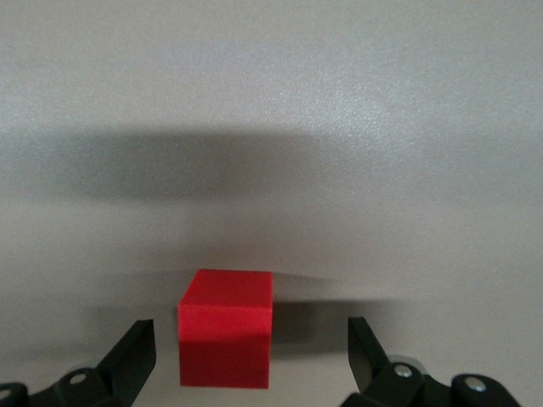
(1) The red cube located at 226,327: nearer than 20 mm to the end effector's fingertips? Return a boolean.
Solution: false
